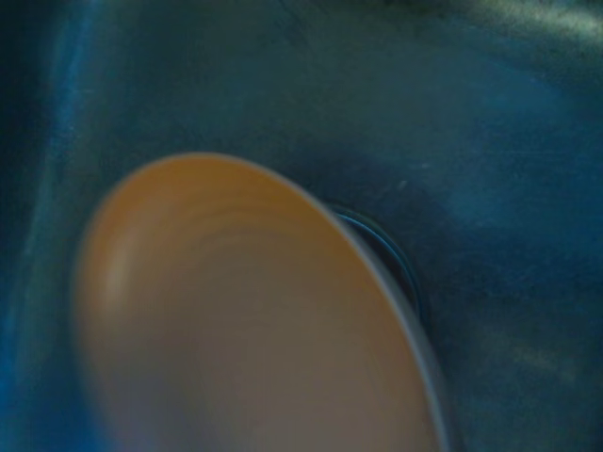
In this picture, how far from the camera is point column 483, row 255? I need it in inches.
That's 10.6 in.
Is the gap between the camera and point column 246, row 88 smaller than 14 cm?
No
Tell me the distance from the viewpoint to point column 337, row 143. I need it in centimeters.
28.9 cm from the camera.
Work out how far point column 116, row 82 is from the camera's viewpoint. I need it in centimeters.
That's 32.6 cm.
